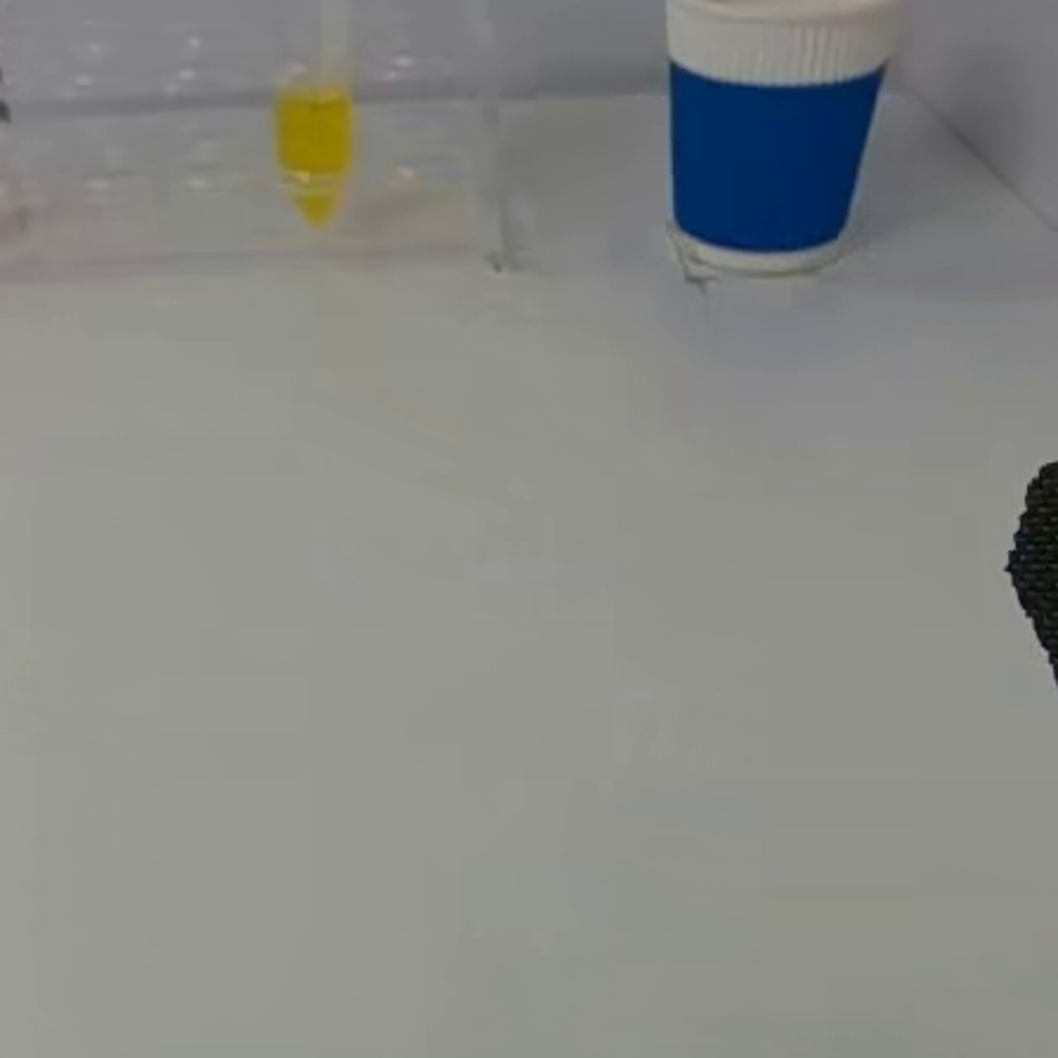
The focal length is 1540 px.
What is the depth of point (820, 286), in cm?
51.3
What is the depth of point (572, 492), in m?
0.42
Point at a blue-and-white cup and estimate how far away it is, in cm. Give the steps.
Pixel: (787, 12)
Endpoints: (671, 110), (872, 110)
Size in the image = 872 - 671 = 201 px
True size ≈ 6.3 cm
Depth = focal length × true size / size in the image = 1540 × 6.3 / 201 = 48.3 cm
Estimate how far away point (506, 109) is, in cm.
66.7
